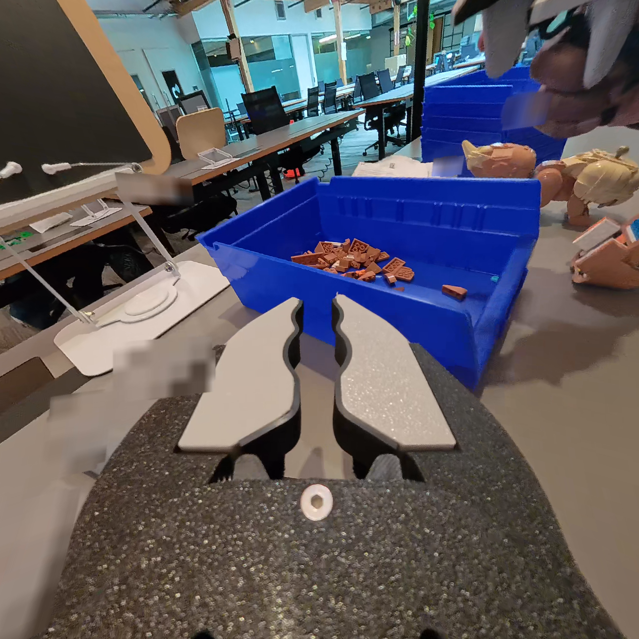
Query: I'd like the distance from the camera to the spot at (141, 261). Roughly is fine. Reply in plain English.
Result: Estimated at 185 cm.
Query: I'd like the distance from the camera to the spot at (58, 136). Roughly is fine. Reply in plain English.
Result: Estimated at 32 cm.
Query: I'd like the distance from the camera to the spot at (5, 329). Roughly is fine. Reply in plain English.
Result: Estimated at 216 cm.
Query: I'd like the distance from the camera to the spot at (106, 227). Roughly is fine. Reply in plain English.
Result: Estimated at 128 cm.
Query: I'd like the distance from the camera to the spot at (366, 229). Roughly is fine. Reply in plain English.
Result: Estimated at 39 cm.
